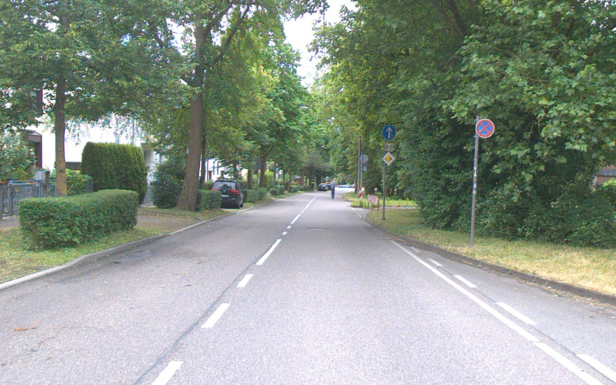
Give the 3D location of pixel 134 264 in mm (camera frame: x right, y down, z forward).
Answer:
(-3404, 1347, 13879)

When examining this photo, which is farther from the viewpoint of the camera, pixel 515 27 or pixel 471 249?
pixel 515 27

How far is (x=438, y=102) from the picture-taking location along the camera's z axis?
2173 centimetres

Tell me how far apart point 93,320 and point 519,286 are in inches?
259

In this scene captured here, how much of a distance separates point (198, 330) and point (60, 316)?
6.48 feet

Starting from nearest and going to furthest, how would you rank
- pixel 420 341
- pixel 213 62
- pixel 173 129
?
pixel 420 341 → pixel 213 62 → pixel 173 129

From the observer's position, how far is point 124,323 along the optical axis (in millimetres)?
7918

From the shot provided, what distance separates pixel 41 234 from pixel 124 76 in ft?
20.2

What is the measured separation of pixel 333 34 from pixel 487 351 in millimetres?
21851

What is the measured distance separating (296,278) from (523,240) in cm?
759

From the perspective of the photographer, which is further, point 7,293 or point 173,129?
point 173,129

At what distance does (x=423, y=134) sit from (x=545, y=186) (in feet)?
16.5

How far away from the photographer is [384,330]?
7555mm

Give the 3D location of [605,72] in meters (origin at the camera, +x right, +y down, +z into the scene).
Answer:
(6.94, -2.68, 16.09)

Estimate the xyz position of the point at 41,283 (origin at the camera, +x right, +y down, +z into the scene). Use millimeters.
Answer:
(-4154, 1350, 11085)

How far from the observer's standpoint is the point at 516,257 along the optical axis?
46.4 ft

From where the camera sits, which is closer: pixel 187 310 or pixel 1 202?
pixel 187 310

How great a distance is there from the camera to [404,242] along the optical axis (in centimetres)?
2028

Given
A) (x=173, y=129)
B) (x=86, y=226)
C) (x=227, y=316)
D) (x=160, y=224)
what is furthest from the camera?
(x=173, y=129)

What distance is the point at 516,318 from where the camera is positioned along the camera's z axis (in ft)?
27.5

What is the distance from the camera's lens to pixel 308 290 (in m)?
10.5

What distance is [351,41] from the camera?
2732 centimetres

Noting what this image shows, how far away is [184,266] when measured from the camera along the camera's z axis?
1349 centimetres
